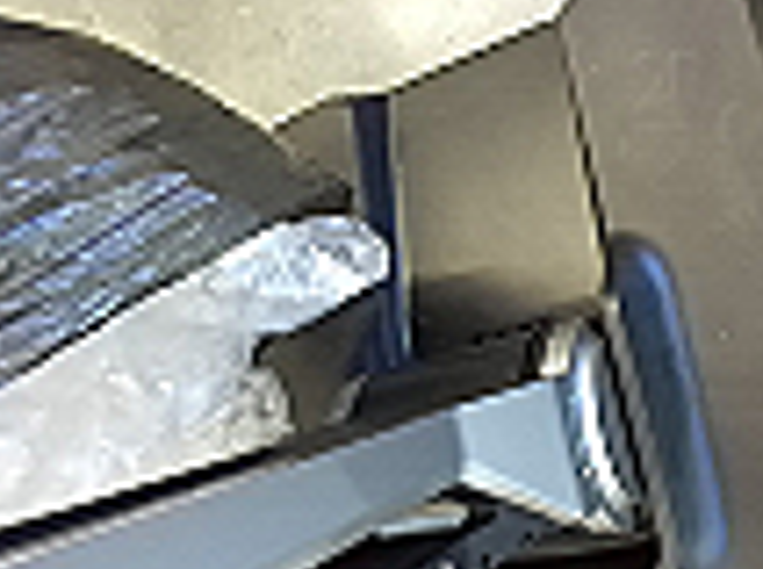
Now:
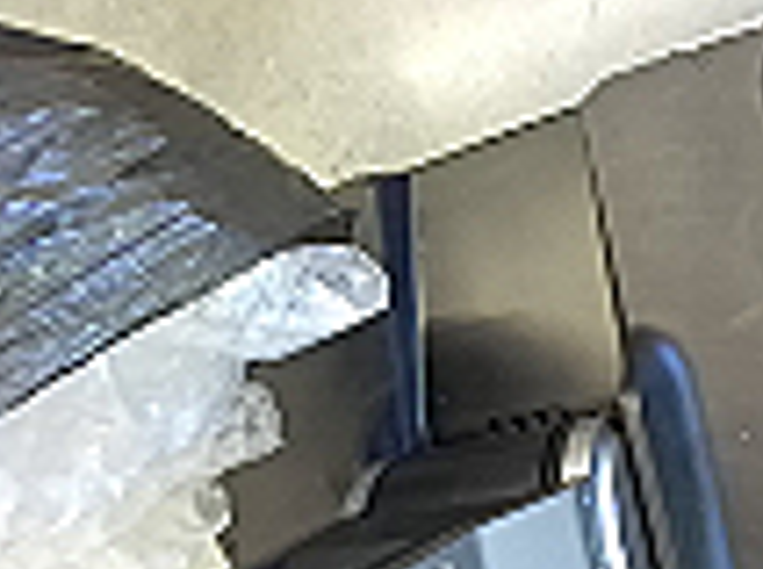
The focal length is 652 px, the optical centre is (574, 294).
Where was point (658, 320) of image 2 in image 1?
[637, 226]
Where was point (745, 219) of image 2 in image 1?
[724, 121]
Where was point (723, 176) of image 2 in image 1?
[703, 78]
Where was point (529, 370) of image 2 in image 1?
[506, 287]
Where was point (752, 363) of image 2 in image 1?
[728, 265]
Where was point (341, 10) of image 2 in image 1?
out of view
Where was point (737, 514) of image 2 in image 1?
[711, 415]
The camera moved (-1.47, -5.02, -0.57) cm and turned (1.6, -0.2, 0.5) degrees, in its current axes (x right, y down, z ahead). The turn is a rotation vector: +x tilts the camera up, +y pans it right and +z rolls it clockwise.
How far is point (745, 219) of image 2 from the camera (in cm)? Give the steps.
Same point in image 1: (724, 121)
Lens distortion: small
With the camera's turn undone = (724, 121) rotated by (-1.6, 0.2, -0.5) degrees = (724, 139)
Parallax in y = 139 - 219 = -80 px
Pixels from centre = 139 - 294 = -155 px
Depth = (focal length · move down - pixels from centre · move ahead) / parallax = (652 · (-5.02) - (-155) · (-0.57)) / (-80) = (-3273.04 - 88.35) / (-80) = -3361.39 / (-80) = 42.0 cm
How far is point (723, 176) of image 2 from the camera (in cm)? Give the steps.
Same point in image 1: (703, 78)
Lens distortion: small
With the camera's turn undone = (703, 78) rotated by (-1.6, 0.2, -0.5) degrees = (702, 97)
Parallax in y = 97 - 176 = -79 px
Pixels from centre = 97 - 294 = -197 px
Depth = (focal length · move down - pixels from centre · move ahead) / parallax = (652 · (-5.02) - (-197) · (-0.57)) / (-79) = (-3273.04 - 112.29) / (-79) = -3385.33 / (-79) = 42.9 cm
